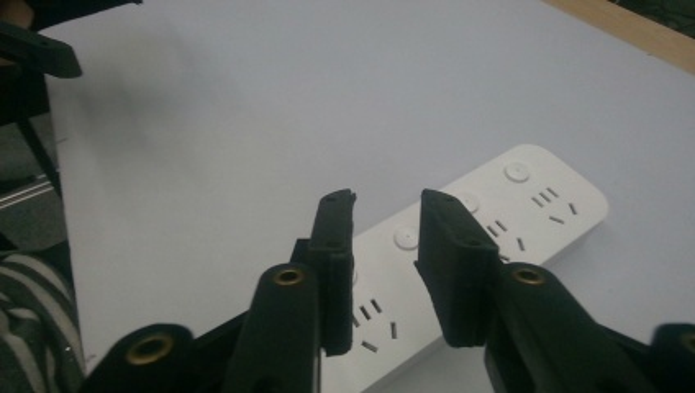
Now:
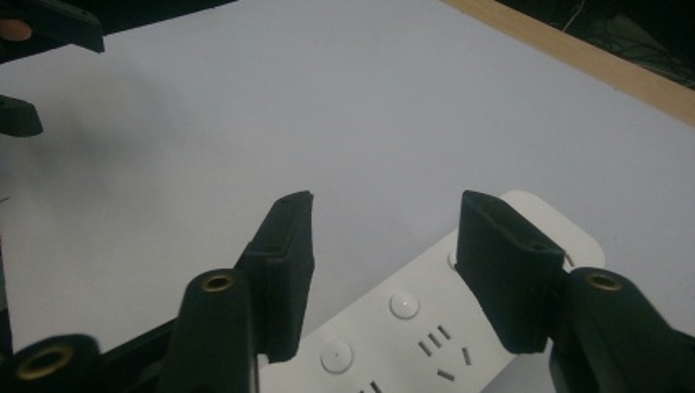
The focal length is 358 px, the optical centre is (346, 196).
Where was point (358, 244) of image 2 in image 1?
[370, 191]
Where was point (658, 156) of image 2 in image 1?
[683, 121]
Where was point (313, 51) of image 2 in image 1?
[340, 16]
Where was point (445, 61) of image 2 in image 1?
[469, 26]
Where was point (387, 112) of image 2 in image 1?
[408, 73]
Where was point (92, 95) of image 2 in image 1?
[134, 54]
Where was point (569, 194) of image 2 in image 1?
[583, 154]
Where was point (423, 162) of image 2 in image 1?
[439, 120]
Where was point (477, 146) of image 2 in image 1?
[494, 107]
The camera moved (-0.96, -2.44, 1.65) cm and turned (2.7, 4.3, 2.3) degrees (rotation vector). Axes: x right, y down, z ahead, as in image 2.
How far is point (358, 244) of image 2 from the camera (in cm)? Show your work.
Same point in image 1: (370, 191)
Lens distortion: small
With the camera's turn undone = (370, 191) rotated by (-2.7, -4.3, -2.3) degrees = (343, 207)
Shift in y = 207 − 244 = -37 px
Pixels from centre = 207 − 196 = 11 px
Depth = (focal length × move down − pixels from centre × move ahead) / shift = (358 × (-2.44) − 11 × 1.65) / (-37) = (-873.52 − 18.15) / (-37) = -891.67 / (-37) = 24.1 cm
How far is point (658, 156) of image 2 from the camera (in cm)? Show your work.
Same point in image 1: (683, 121)
Lens distortion: small
With the camera's turn undone = (683, 121) rotated by (-2.7, -4.3, -2.3) degrees = (630, 131)
Shift in x = 630 − 658 = -28 px
Pixels from centre = 630 − 346 = 284 px
Depth = (focal length × move right − pixels from centre × move ahead) / shift = (358 × (-0.96) − 284 × 1.65) / (-28) = (-343.68 − 468.6) / (-28) = -812.28 / (-28) = 29.0 cm
